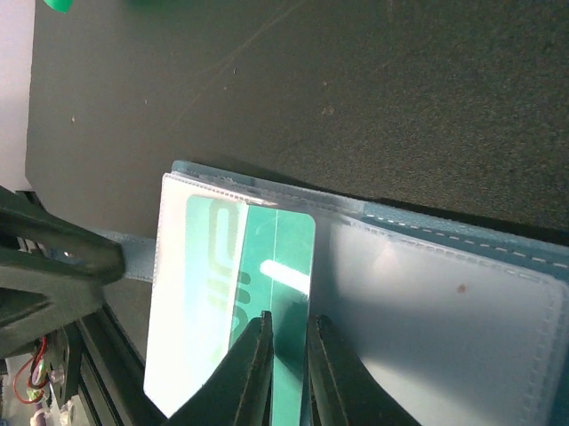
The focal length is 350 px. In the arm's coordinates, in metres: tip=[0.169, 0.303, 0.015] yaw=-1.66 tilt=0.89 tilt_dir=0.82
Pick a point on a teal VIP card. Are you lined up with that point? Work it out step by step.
Teal VIP card: at (250, 253)
Going straight down, the gripper lands at: (291, 335)
Offset right in the image ≈ -0.012 m
Offset up in the image ≈ 0.022 m
Image right, in the arm's axes = (cos(yaw), sin(yaw)) = (cos(-1.66), sin(-1.66)) = (-0.089, -0.996)
Image up, in the arm's axes = (-sin(yaw), cos(yaw)) = (0.996, -0.089)
Move = offset right * image right + offset up * image up = -0.012 * (-0.089, -0.996) + 0.022 * (0.996, -0.089) = (0.023, 0.010) m
Goal = tip + move = (0.169, 0.303) + (0.023, 0.010) = (0.192, 0.313) m
Distance to move = sqrt(0.023^2 + 0.010^2) = 0.025 m
Lined up (within 0.02 m)? 0.025 >= 0.02, so no
